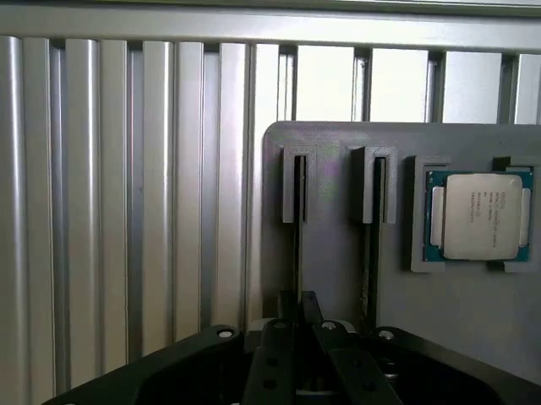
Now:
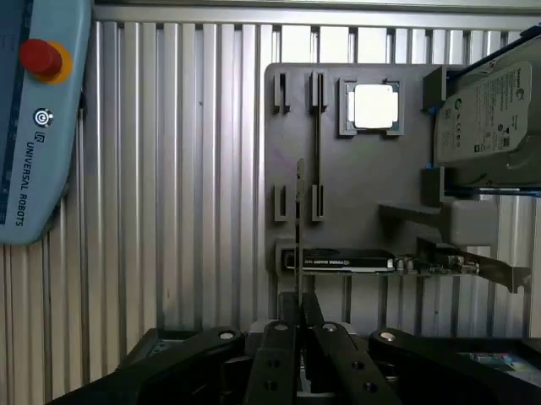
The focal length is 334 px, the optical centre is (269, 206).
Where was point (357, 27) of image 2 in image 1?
[444, 50]
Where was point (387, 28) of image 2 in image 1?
[503, 52]
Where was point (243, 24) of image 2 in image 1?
[222, 43]
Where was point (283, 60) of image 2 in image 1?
[299, 110]
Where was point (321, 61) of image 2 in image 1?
[375, 115]
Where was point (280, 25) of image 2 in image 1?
[294, 45]
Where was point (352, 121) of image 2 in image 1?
[439, 245]
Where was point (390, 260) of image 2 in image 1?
out of view
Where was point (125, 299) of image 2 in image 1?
out of view
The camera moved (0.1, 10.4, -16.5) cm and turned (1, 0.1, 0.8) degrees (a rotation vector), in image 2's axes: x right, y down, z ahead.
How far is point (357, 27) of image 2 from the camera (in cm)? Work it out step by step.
In image 1: (444, 50)
Lens distortion: small
Without the rotation = (444, 50) rotated by (-1, -0.1, -0.8) degrees = (440, 55)
Disparity in x = 440 - 357 = 83 px
Pixels from centre = 440 - 269 = 171 px
Depth = (focal length × move right - pixels from centre × move ahead) / disparity = (334 × 0.1 - 171 × (-16.5)) / 83 = (33.4 - (-2821.5)) / 83 = 2854.9 / 83 = 34.4 cm
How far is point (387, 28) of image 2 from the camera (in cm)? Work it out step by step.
In image 1: (503, 52)
Lens distortion: small
Without the rotation = (503, 52) rotated by (-1, -0.1, -0.8) degrees = (498, 56)
Disparity in x = 498 - 387 = 111 px
Pixels from centre = 498 - 269 = 229 px
Depth = (focal length × move right - pixels from centre × move ahead) / disparity = (334 × 0.1 - 229 × (-16.5)) / 111 = (33.4 - (-3778.5)) / 111 = 3811.9 / 111 = 34.3 cm
